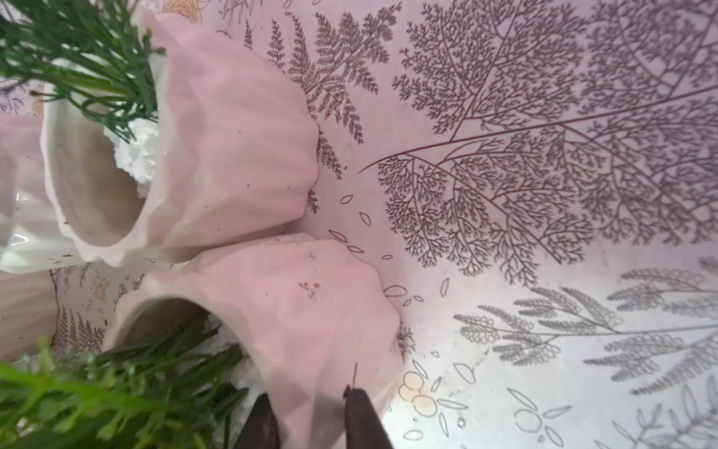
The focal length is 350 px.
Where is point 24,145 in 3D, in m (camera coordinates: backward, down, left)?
(-0.167, -0.041, 0.184)

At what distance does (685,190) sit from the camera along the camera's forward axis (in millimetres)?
119

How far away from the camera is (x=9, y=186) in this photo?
0.16 m

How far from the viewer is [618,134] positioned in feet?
0.41

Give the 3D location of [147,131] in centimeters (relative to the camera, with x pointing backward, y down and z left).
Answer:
(-11.6, -3.1, 7.7)

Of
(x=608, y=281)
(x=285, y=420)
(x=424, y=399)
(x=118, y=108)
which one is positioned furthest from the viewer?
(x=424, y=399)

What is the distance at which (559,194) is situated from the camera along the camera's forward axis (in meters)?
0.13

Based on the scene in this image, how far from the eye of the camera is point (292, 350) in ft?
0.29

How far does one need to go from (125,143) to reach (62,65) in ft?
0.12

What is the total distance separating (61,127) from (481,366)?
19.2 centimetres

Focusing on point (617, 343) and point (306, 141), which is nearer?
point (617, 343)

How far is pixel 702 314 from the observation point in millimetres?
119

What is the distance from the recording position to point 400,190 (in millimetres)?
151

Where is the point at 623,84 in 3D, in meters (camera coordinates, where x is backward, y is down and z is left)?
(-0.122, -0.042, -0.082)

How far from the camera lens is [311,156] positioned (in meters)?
0.16

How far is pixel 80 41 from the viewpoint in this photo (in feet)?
0.27

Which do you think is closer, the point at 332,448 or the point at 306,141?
the point at 332,448

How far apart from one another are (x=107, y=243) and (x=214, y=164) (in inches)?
1.87

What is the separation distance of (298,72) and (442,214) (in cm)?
9.3

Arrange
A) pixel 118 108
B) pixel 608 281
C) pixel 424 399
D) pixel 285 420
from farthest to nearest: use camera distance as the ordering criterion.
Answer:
pixel 424 399 → pixel 608 281 → pixel 118 108 → pixel 285 420

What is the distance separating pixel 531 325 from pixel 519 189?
1.81 inches

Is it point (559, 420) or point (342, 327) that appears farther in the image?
point (559, 420)

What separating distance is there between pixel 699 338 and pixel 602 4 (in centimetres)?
10.0
